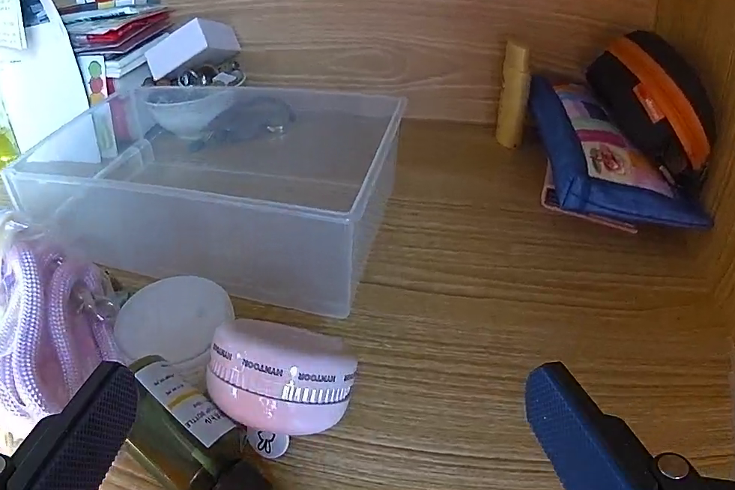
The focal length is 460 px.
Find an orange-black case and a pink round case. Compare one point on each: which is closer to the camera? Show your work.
Orange-black case: pixel (660, 100), depth: about 25.5 cm
Pink round case: pixel (282, 377), depth: about 16.5 cm
Depths: 16.5 < 25.5
Answer: pink round case
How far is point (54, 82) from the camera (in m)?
0.388
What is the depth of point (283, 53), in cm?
46.3
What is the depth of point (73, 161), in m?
0.333
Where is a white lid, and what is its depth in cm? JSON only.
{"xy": [177, 317], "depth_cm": 22.5}
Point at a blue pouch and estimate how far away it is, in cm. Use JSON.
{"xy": [608, 159], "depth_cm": 27.9}
